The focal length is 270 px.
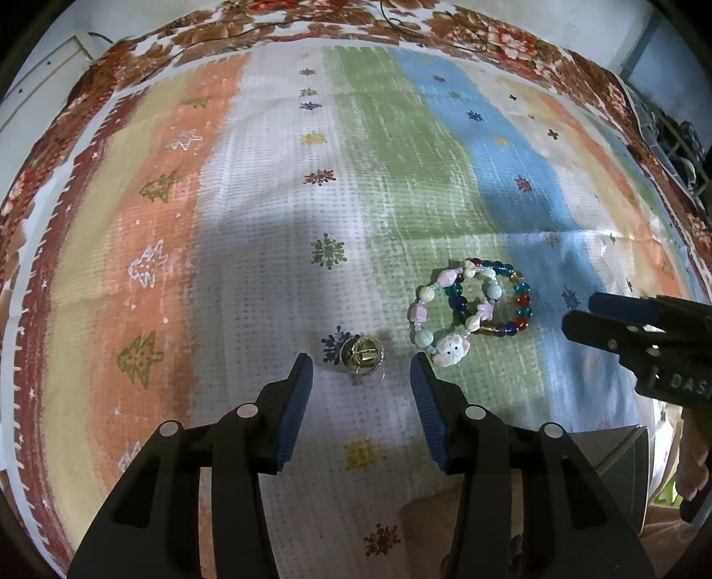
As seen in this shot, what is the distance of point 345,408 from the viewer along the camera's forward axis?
13.4cm

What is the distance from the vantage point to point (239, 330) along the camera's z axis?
0.142m

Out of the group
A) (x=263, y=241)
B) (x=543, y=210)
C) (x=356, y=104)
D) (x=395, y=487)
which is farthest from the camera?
(x=356, y=104)

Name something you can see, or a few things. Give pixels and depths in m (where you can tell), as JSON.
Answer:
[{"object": "small gold ring", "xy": [363, 353]}, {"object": "cloth", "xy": [266, 222], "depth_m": 0.167}, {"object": "metal jewelry box", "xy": [623, 463]}, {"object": "white charm", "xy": [452, 350], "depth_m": 0.150}]

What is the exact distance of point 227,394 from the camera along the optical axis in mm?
128

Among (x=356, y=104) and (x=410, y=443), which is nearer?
(x=410, y=443)

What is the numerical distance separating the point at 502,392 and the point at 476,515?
0.126 metres

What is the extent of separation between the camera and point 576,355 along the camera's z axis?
160 mm

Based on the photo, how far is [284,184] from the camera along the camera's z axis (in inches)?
7.10

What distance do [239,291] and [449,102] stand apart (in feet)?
1.039

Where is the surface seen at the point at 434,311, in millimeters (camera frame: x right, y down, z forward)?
(45, 10, 161)

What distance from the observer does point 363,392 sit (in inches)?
5.48

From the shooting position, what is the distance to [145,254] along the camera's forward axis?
0.151 meters

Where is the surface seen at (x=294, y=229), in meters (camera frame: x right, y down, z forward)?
(-0.042, -0.041, 0.168)

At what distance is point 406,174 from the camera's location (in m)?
0.196

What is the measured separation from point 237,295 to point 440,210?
0.151 m

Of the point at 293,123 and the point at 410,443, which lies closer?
the point at 410,443

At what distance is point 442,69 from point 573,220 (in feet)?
1.037
